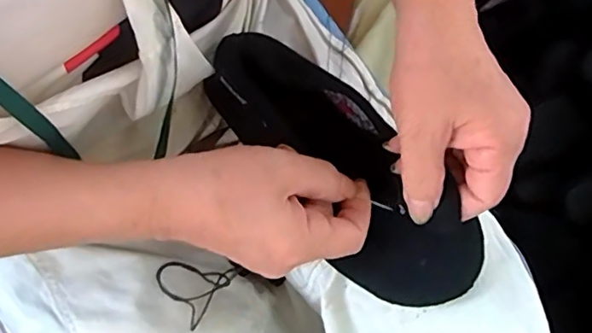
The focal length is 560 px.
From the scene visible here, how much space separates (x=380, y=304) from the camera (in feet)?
1.224

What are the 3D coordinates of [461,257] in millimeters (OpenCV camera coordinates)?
(103, 56, 346)

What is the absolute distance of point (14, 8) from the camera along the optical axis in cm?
22.8

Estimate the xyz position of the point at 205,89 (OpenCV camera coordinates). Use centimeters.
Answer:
(-6.5, -5.5, 39.9)

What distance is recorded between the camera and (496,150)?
0.969ft

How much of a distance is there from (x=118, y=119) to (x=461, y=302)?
24.6 centimetres

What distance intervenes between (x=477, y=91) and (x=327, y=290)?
0.575 ft

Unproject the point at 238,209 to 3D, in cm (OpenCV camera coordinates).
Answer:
(-3.0, 2.3, 29.3)

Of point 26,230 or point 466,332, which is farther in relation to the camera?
point 466,332

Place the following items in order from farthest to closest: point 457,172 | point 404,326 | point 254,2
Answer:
point 254,2 > point 404,326 > point 457,172

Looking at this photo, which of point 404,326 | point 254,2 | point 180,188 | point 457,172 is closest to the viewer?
point 180,188

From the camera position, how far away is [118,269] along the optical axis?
38.8 cm

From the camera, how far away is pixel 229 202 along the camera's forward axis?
293mm

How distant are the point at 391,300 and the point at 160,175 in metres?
0.163

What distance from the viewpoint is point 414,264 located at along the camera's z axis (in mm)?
342

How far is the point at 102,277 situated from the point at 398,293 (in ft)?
0.661

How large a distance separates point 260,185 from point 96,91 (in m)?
0.098

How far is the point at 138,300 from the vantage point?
0.379 m

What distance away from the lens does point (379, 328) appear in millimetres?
387

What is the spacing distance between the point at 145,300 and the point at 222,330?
56 mm

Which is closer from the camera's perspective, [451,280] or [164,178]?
[164,178]

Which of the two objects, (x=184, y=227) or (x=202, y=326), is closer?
(x=184, y=227)

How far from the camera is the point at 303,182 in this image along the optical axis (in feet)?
1.029
